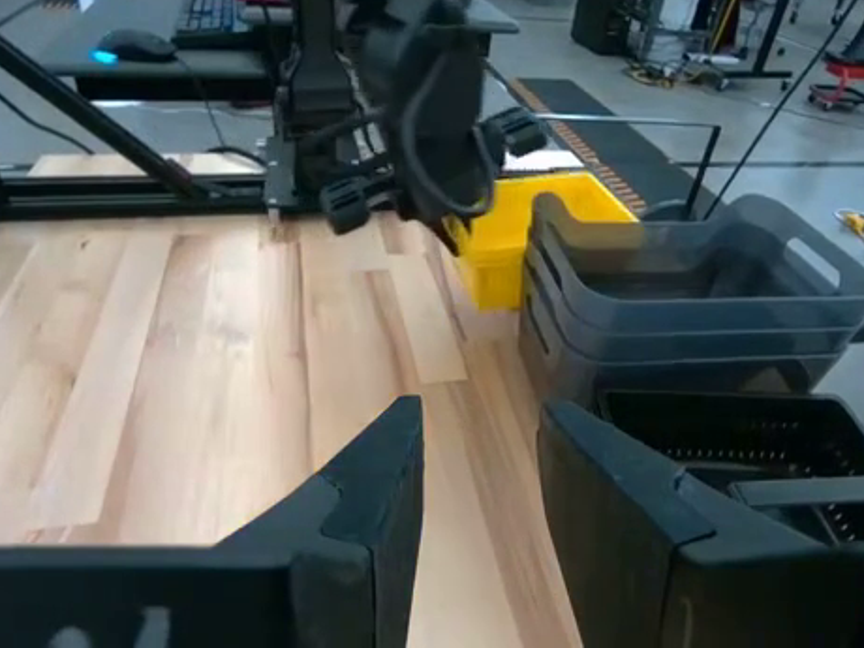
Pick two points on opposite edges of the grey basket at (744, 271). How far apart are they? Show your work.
True size: about 20.3 cm
Edges: (547, 263), (860, 266)
Size in the image = sqrt((860 - 547)^2 + (266 - 263)^2) = 313 px
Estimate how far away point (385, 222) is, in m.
0.735
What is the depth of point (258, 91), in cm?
97.8
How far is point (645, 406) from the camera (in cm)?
37.4
